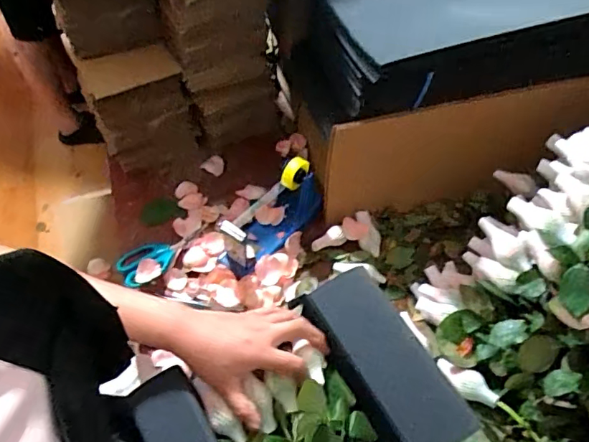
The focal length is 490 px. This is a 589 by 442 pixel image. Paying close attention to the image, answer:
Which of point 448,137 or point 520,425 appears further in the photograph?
point 448,137

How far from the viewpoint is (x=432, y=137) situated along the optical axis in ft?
2.644

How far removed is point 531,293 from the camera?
0.586 metres

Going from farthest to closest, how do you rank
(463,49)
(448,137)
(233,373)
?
1. (448,137)
2. (463,49)
3. (233,373)

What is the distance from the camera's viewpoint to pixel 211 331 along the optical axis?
0.520 m

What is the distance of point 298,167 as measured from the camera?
76.2 cm

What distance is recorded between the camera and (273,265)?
76.9 cm

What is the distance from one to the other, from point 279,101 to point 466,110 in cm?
39.6

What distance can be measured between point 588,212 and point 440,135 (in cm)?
31.4

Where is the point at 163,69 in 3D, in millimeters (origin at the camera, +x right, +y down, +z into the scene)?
(-214, -246, 809)

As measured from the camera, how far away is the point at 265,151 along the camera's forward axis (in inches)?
38.65

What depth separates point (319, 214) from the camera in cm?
82.3

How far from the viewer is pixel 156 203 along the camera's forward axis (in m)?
0.875

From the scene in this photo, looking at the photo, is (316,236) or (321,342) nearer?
(321,342)

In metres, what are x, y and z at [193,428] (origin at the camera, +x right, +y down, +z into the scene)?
(-0.099, 0.204, 0.486)

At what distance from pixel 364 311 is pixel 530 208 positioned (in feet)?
0.770

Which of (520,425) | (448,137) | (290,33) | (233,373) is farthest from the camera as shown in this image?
(448,137)

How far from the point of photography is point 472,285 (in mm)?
688

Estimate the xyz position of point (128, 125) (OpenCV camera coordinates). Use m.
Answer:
(-0.286, -0.165, 0.855)

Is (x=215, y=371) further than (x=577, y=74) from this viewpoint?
No

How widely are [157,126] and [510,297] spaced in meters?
0.624

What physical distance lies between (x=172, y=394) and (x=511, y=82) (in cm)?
64.0

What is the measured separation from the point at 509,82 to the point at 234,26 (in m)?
0.427
